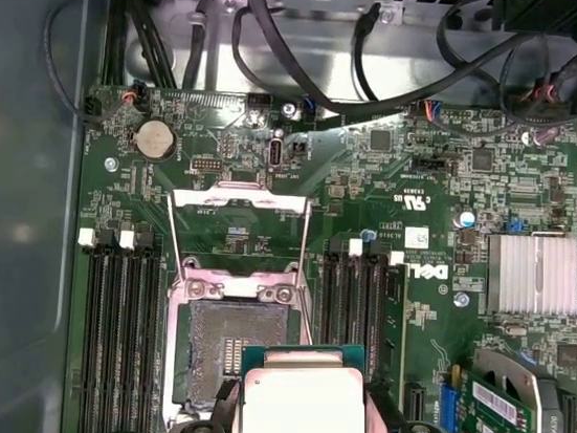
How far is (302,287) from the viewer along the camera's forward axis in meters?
0.222

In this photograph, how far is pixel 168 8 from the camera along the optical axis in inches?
9.83

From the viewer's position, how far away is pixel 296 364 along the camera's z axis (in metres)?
0.151

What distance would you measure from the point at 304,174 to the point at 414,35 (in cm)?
11.2

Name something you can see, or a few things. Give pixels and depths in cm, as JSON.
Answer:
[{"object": "open black motherboard socket", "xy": [220, 354], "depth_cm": 21.7}]

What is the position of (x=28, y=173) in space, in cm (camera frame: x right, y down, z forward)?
(-11.5, -1.9, 18.0)

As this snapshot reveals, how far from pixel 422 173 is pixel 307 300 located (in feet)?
0.312

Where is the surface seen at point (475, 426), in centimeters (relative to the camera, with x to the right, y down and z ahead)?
(8.8, 9.9, 19.3)

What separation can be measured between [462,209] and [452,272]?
0.035 metres

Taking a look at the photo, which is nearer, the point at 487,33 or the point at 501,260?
the point at 501,260

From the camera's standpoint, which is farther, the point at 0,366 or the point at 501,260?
the point at 501,260

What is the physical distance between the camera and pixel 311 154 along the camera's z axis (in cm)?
23.2

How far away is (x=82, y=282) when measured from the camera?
21.7cm

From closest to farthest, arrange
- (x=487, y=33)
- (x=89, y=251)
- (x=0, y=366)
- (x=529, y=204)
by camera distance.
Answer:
(x=0, y=366) < (x=89, y=251) < (x=529, y=204) < (x=487, y=33)

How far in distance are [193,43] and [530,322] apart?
0.252 metres

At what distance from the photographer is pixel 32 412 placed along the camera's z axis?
193 mm

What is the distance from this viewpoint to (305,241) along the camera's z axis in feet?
0.743

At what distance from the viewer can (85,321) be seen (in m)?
0.215
